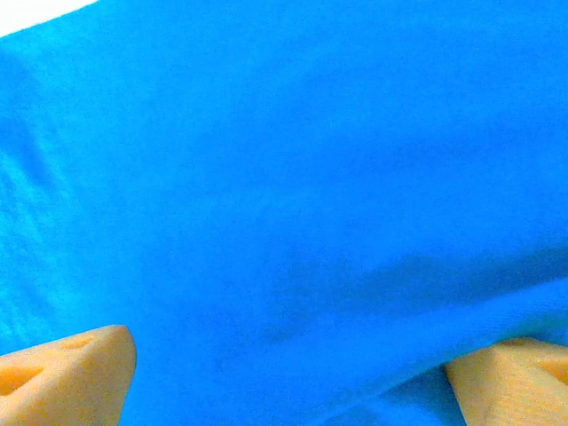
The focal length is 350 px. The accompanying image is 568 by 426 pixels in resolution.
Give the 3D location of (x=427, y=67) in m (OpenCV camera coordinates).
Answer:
(0.035, -0.036, 0.085)

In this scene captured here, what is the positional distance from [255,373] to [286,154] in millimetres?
67

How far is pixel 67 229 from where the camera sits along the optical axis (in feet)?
0.405

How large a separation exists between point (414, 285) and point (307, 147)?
1.82 inches

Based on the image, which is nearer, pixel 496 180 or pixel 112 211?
pixel 496 180

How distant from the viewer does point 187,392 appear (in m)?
0.117

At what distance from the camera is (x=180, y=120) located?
0.346 feet

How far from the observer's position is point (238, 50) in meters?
0.098

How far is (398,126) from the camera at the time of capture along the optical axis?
0.088 m

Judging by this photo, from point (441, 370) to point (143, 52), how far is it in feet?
0.414

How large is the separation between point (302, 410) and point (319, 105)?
8.7 centimetres

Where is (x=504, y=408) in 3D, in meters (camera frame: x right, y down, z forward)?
(0.045, 0.040, 0.071)

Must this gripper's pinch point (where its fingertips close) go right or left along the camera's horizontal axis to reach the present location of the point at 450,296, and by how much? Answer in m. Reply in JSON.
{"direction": "right", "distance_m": 0.041}

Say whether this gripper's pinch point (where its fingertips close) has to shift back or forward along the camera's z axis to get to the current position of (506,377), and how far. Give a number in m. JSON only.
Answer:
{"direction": "back", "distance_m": 0.023}

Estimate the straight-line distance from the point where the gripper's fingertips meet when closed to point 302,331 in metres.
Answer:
0.010

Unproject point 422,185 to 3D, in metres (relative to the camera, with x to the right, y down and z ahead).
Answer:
(0.035, -0.007, 0.088)

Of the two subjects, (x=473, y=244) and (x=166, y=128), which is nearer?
(x=473, y=244)

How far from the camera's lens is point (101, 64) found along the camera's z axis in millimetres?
111

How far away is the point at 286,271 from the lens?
10.1cm

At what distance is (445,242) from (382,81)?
0.144 feet

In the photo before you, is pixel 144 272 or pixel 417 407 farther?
pixel 144 272

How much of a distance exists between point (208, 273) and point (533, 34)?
105 millimetres

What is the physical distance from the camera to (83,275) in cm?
12.4

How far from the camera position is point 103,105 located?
113 mm

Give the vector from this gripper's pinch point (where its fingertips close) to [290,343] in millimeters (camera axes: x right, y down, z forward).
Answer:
(0, 4, 11)
